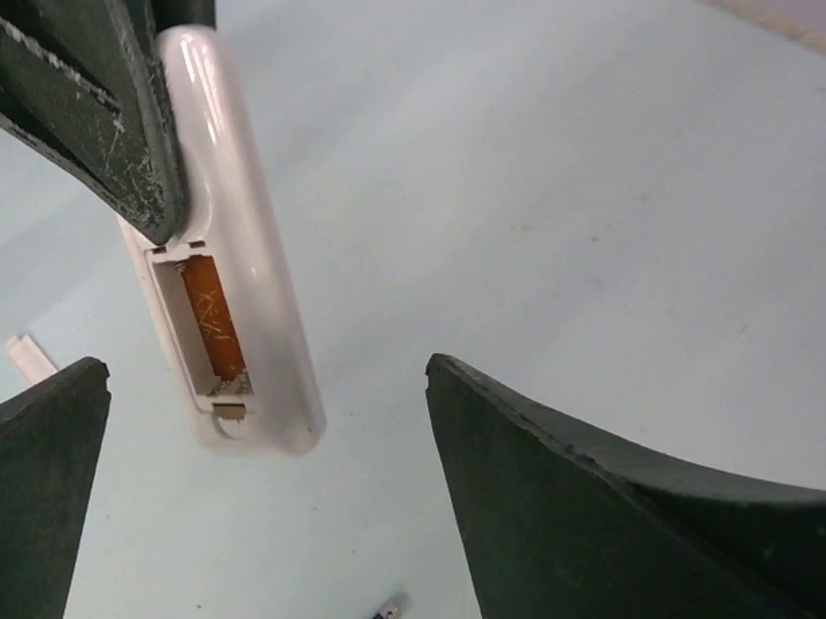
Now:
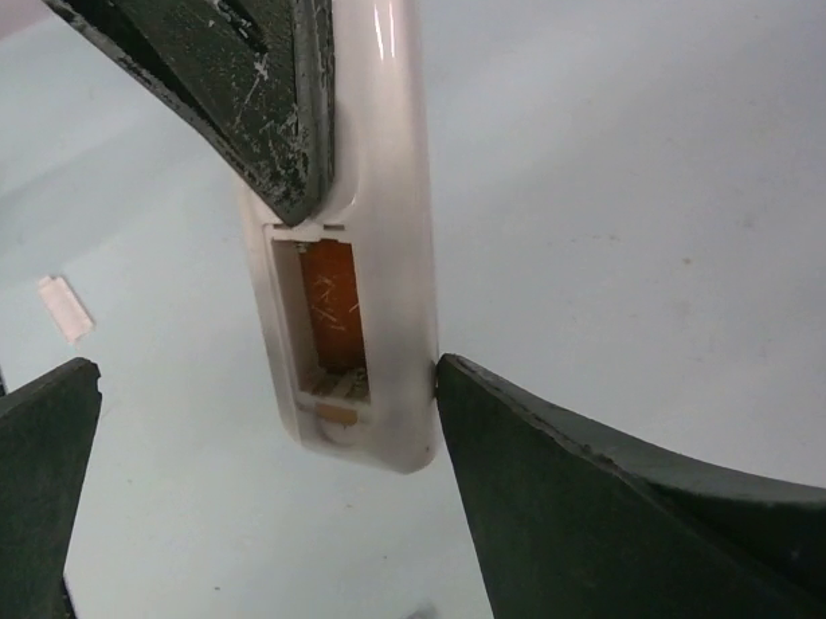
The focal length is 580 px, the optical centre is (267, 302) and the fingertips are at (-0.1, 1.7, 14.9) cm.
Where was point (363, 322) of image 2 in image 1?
[234, 323]
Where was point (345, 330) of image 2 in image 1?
[228, 338]
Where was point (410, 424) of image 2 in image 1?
[289, 409]
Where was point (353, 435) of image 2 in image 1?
[246, 427]
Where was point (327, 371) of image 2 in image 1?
[222, 378]
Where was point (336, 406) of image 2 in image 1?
[227, 402]
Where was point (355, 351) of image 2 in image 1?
[237, 353]
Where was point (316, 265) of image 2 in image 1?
[196, 283]
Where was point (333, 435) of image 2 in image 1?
[230, 431]
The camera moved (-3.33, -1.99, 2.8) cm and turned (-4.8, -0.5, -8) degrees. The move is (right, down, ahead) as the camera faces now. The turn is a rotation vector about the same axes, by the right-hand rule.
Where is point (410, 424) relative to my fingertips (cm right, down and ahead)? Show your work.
Same point in image 1: (289, 409)
Lens distortion: small
Corrected for the turn = (289, 409) rotated by (4.8, 0.5, 8) degrees = (282, 362)
Shift in x = 282 − 410 = -128 px
Pixels from centre = 282 − 267 = 15 px
Depth = (focal length × move right − pixels from centre × move ahead) / shift = (580 × (-3.33) − 15 × 2.8) / (-128) = (-1931.4 − 42) / (-128) = -1973.4 / (-128) = 15.4 cm
Right of the camera = (x − centre x) × depth / focal length = (410 − 267) × 15.4 / 580 = 3.8 cm
Down from the camera = (y − centre y) × depth / focal length = (424 − 302) × 15.4 / 580 = 3.2 cm
Offset = (right, down, depth) − fingertips = (3.8, 3.2, 15.4) − (-0.1, 1.7, 14.9) = (3.9, 1.5, 0.5) cm
Would the fingertips close on that exact spot? maybe
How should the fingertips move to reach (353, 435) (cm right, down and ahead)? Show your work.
Same point in image 1: (246, 427)
Lens distortion: small
Corrected for the turn = (246, 427) rotated by (4.8, 0.5, 8) degrees = (238, 373)
Shift in x = 238 − 353 = -115 px
Pixels from centre = 238 − 267 = -29 px
Depth = (focal length × move right − pixels from centre × move ahead) / shift = (580 × (-3.33) − (-29) × 2.8) / (-115) = (-1931.4 − (-81.2)) / (-115) = -1850.2 / (-115) = 16.1 cm
Right of the camera = (x − centre x) × depth / focal length = (353 − 267) × 16.1 / 580 = 2.4 cm
Down from the camera = (y − centre y) × depth / focal length = (435 − 302) × 16.1 / 580 = 3.7 cm
Offset = (right, down, depth) − fingertips = (2.4, 3.7, 16.1) − (-0.1, 1.7, 14.9) = (2.5, 2.0, 1.2) cm
Would the fingertips close on that exact spot? no
